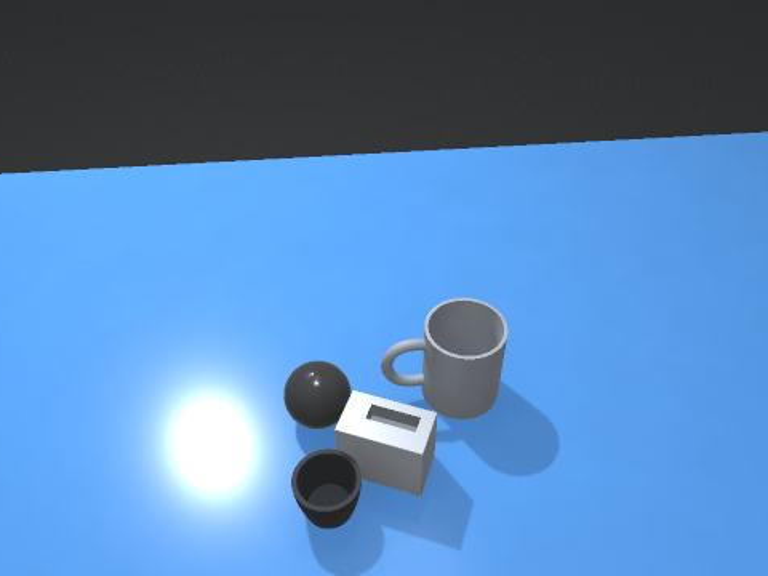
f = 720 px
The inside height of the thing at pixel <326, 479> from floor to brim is 3.5 centimetres.
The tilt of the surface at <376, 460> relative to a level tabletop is 90 deg.
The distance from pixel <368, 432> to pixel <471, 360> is 9.8 centimetres.
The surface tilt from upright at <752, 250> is 90 deg.
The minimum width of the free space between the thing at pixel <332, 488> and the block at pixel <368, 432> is 0.4 centimetres.
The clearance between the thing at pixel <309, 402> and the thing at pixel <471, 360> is 2.9 centimetres.
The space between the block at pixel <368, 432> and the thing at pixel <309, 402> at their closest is 0.8 centimetres.
